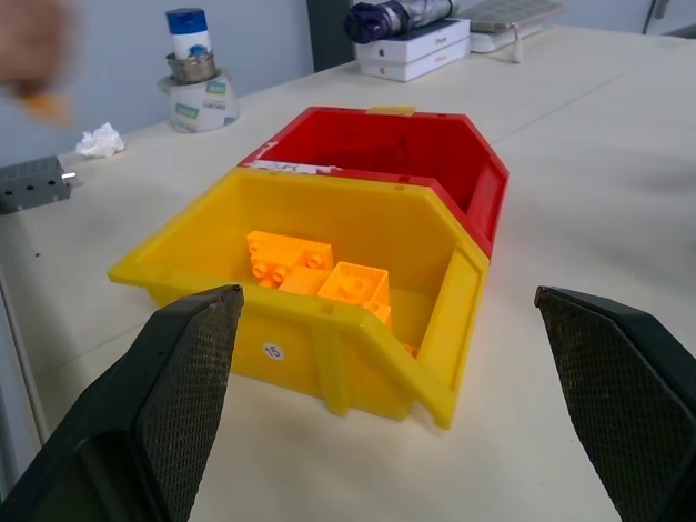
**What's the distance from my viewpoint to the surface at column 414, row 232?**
26.8cm

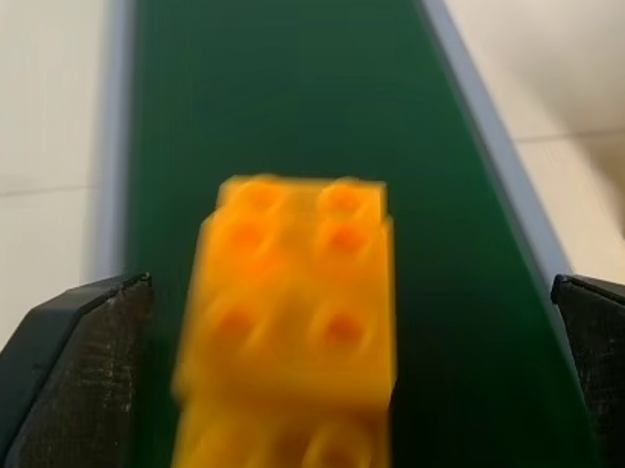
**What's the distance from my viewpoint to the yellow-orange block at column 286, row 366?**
8.6cm

